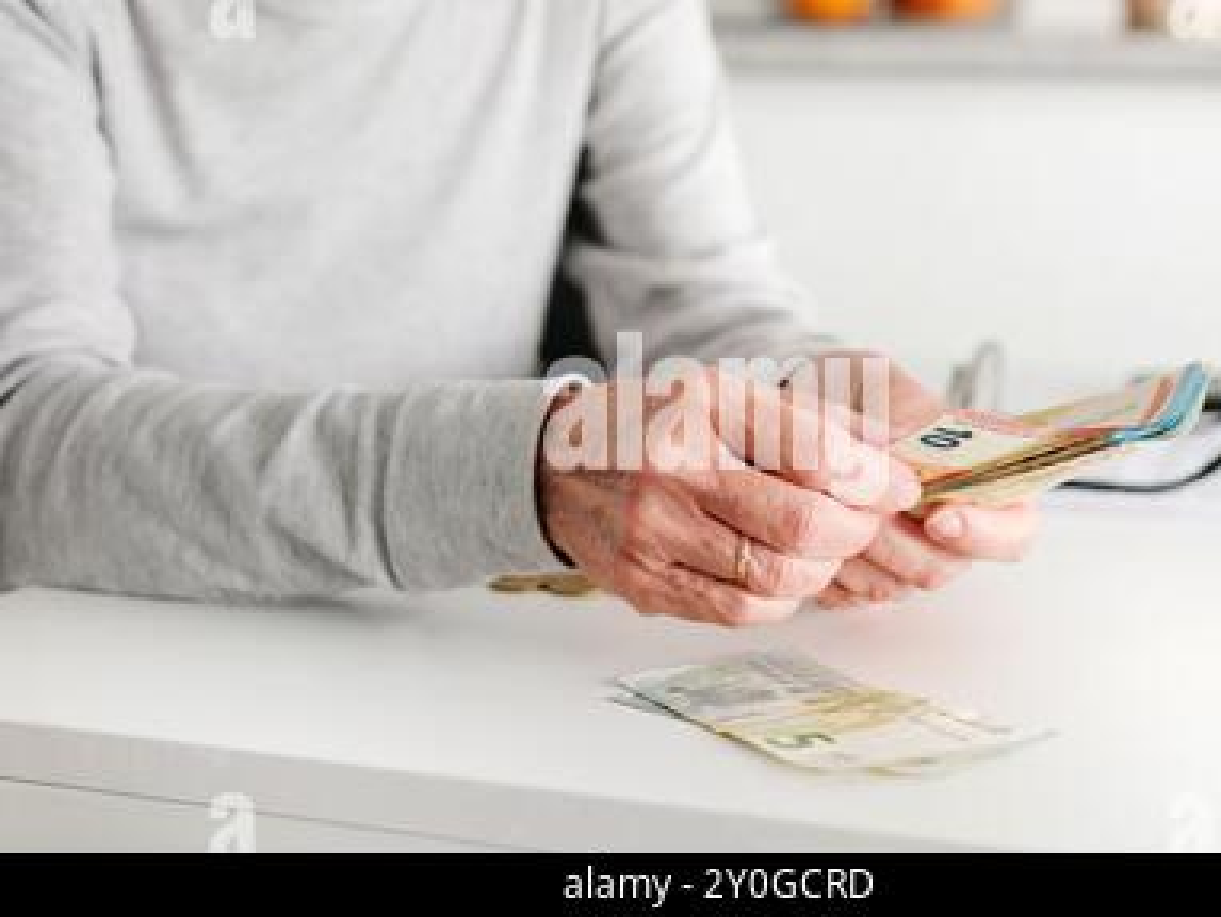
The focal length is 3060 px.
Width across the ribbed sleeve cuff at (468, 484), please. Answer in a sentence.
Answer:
The physical width of the ribbed sleeve cuff at (468, 484) comes out to 0.08 metres.
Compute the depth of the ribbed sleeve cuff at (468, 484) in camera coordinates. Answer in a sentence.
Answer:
The camera sees the ribbed sleeve cuff at (468, 484) at a depth of 1.23 metres.
